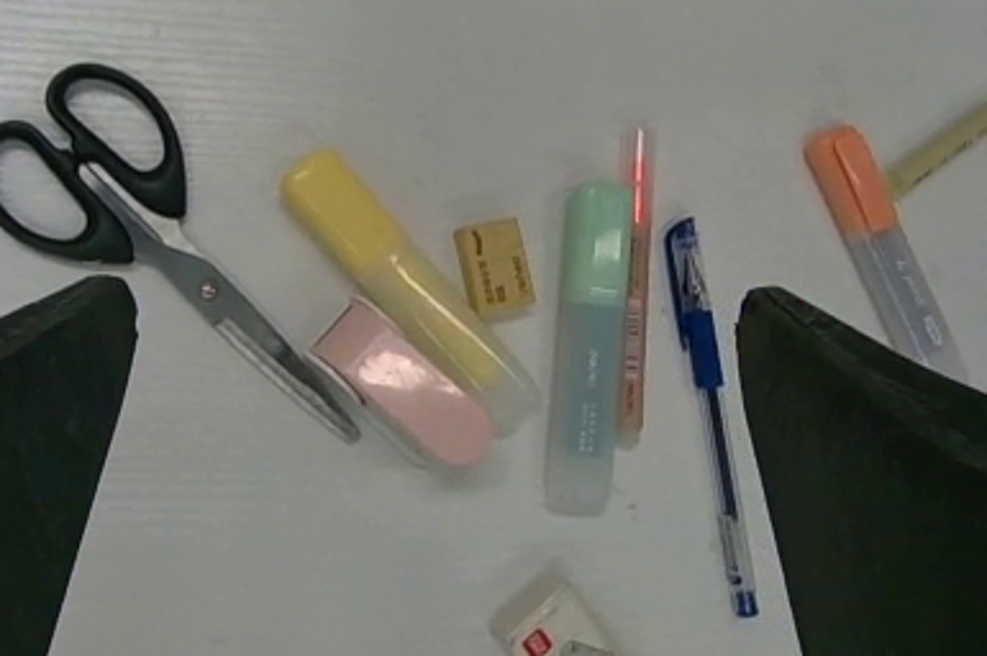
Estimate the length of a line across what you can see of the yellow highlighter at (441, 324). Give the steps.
True size ≈ 12.1 cm
Endpoints: (295, 163), (524, 415)
Apparent size = √((524 − 295)² + (415 − 163)²) = 341 px
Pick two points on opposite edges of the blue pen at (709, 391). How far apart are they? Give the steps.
True size ≈ 14.7 cm
Endpoints: (676, 223), (753, 615)
Apparent size = √((753 − 676)² + (615 − 223)²) = 399 px
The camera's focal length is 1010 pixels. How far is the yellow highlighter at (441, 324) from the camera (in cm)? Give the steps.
Depth = focal length × true size ÷ apparent size = 1010 × 12.1 ÷ 341 = 35.8 cm
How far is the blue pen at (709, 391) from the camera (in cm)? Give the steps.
Depth = focal length × true size ÷ apparent size = 1010 × 14.7 ÷ 399 = 37.2 cm
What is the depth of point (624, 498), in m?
0.366
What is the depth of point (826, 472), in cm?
11.3
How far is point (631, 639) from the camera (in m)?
0.356
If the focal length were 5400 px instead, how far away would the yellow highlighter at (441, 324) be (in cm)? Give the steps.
Depth = focal length × true size ÷ apparent size = 5400 × 12.1 ÷ 341 = 191.6 cm
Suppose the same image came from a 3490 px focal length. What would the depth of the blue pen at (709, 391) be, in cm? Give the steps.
Depth = focal length × true size ÷ apparent size = 3490 × 14.7 ÷ 399 = 128.6 cm
